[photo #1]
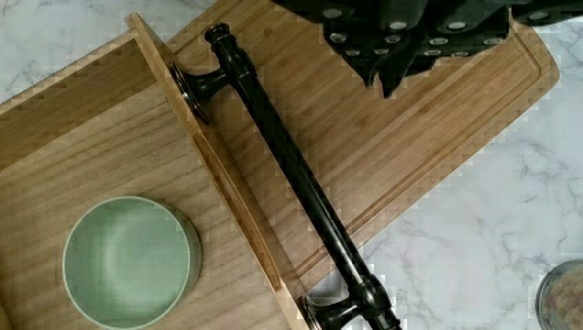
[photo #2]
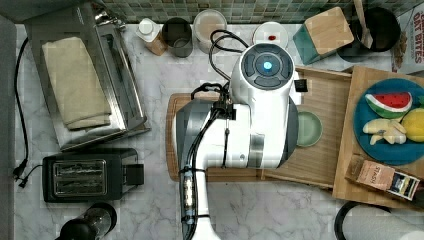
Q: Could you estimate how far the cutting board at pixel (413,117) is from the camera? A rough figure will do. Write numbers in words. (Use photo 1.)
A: Four hundred thirty-four millimetres.
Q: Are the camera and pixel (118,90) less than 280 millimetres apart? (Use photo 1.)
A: No.
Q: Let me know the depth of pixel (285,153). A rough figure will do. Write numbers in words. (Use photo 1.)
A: Three hundred fifty-nine millimetres.
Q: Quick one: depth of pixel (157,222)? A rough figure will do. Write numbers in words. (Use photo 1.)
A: Four hundred twelve millimetres.
